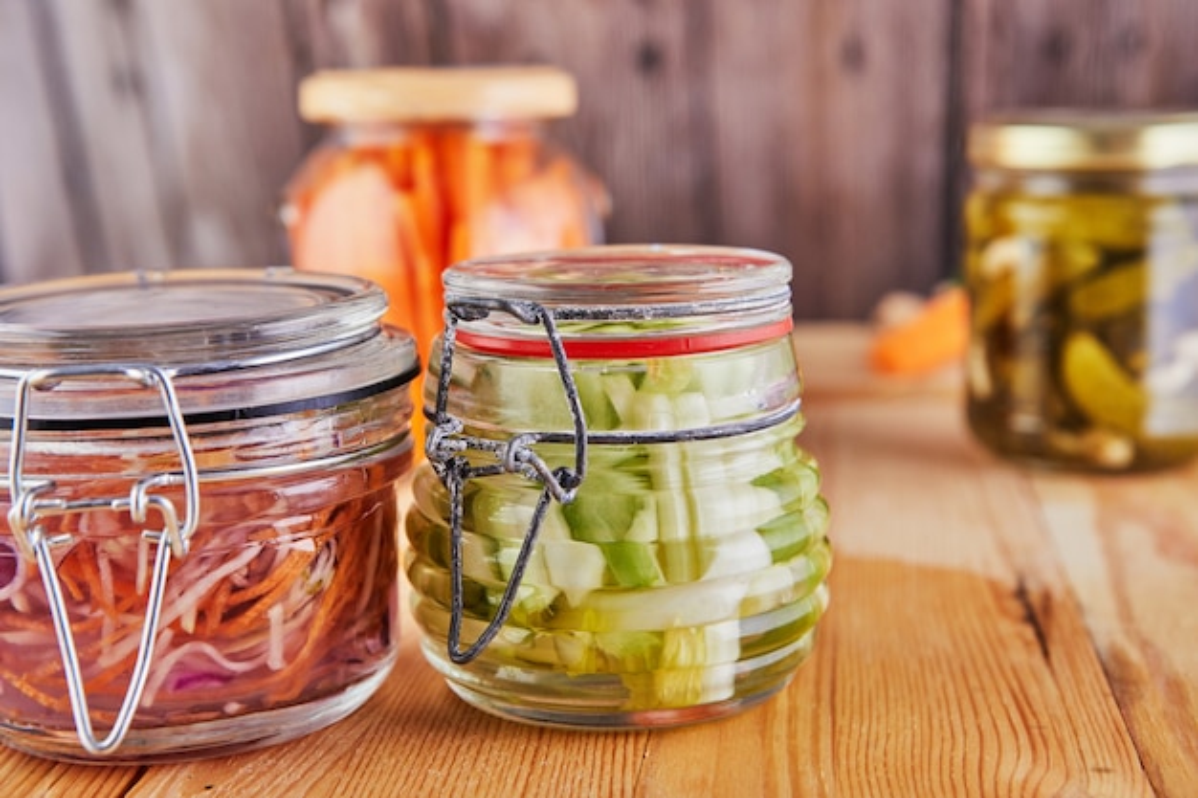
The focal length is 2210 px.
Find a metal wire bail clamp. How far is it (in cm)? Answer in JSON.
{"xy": [506, 460], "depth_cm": 49.2}
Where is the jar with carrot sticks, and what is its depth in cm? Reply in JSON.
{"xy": [435, 178], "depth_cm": 71.5}
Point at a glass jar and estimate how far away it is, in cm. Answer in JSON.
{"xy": [617, 488], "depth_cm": 50.5}
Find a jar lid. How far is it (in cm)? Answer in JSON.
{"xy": [626, 299], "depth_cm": 50.5}
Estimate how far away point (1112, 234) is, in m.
0.69
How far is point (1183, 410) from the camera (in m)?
0.70
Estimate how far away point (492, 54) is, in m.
0.88
